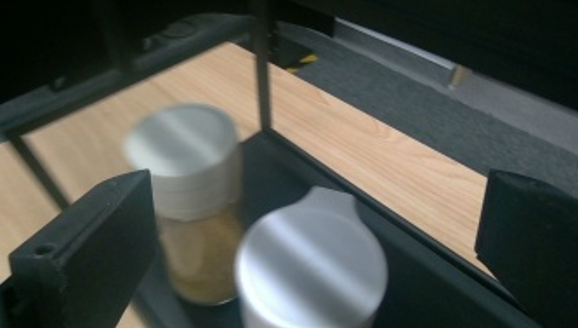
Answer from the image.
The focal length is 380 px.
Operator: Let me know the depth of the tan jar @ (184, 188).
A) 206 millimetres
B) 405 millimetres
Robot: A
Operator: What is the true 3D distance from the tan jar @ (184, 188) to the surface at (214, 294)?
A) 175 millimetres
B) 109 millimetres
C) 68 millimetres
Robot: B
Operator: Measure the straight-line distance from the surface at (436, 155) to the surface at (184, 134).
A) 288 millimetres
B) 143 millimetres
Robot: A
